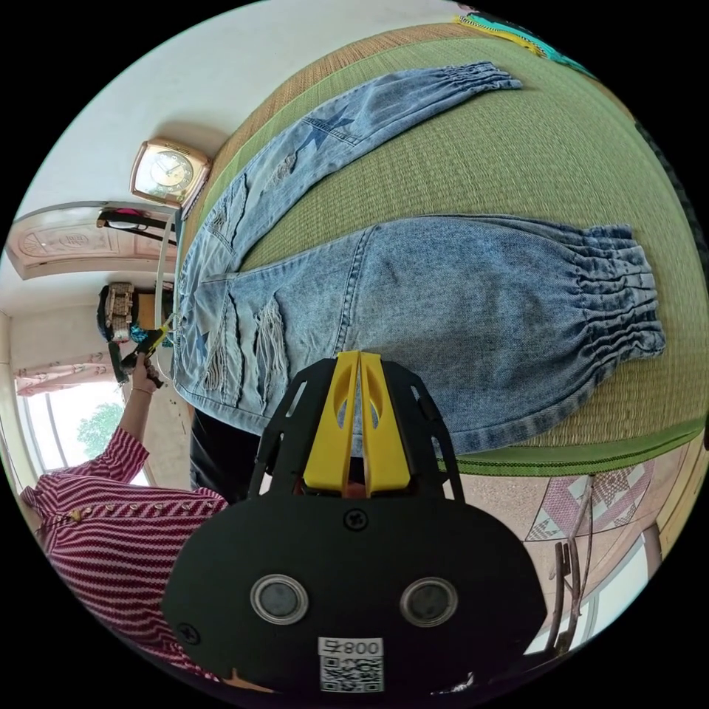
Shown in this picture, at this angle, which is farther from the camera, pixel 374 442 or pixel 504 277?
pixel 504 277

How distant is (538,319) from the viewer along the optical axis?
113 millimetres

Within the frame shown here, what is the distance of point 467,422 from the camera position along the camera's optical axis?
0.140 m

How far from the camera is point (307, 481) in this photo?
5.9cm

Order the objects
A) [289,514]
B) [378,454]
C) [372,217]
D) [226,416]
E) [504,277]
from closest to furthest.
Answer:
[289,514]
[378,454]
[504,277]
[372,217]
[226,416]

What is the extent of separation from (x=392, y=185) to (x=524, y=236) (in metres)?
0.140

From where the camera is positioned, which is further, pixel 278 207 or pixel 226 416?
pixel 226 416

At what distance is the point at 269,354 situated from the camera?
26.3 cm

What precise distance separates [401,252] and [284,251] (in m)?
0.184

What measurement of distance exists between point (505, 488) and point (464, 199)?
0.938 metres

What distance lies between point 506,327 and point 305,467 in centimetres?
15.0

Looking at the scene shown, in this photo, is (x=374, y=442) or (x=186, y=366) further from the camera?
(x=186, y=366)

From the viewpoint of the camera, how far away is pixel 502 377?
0.129 metres

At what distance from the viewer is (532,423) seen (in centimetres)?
11.0

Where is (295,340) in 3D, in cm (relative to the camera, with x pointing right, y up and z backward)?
(-7.3, 2.4, -23.3)

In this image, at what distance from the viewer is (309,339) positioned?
219 millimetres

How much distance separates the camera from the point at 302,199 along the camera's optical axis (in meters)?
0.240

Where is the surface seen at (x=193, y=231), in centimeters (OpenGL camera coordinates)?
(-68.1, 53.1, -59.6)

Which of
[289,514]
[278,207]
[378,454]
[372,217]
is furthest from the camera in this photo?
[278,207]

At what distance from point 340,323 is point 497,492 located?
2.994 feet

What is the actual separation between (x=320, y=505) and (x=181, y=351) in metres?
0.730

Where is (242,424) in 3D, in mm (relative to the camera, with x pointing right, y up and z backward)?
(-210, -115, -332)

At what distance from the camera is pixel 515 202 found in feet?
0.362
